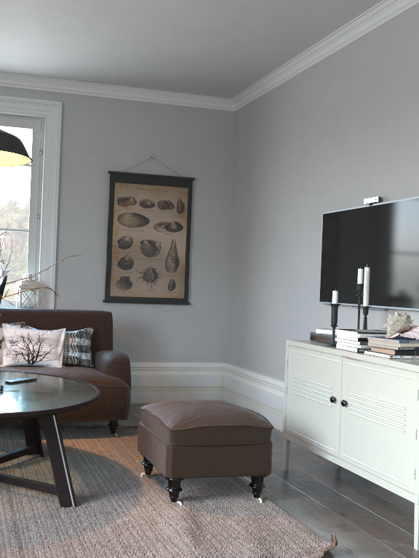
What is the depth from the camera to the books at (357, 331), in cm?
328.6
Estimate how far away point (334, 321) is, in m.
3.433
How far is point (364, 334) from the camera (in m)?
3.274
